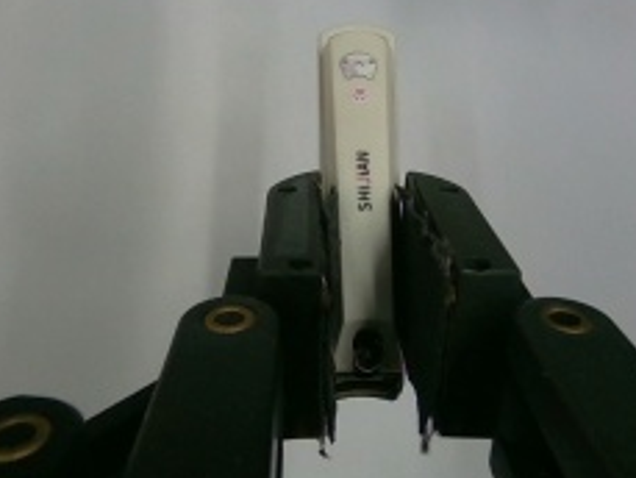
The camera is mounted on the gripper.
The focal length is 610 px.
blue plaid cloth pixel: Not found
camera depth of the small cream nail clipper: 9.4 centimeters
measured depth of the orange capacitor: Not visible
